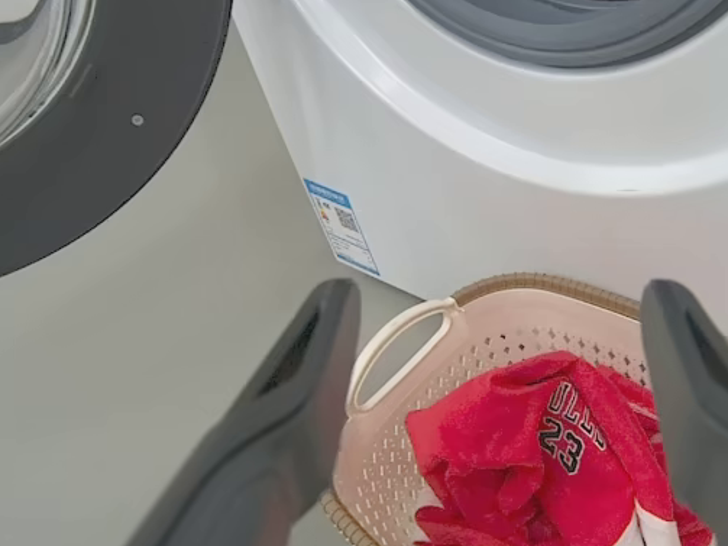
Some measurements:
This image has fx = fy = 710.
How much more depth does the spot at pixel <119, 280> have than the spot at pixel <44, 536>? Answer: about 11.4 inches
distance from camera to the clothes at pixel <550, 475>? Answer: about 18.9 inches
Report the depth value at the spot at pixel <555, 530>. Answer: about 19.4 inches
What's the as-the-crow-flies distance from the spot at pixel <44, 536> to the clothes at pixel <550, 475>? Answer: about 19.2 inches
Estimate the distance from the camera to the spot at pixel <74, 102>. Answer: about 20.4 inches
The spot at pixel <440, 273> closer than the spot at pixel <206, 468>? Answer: no
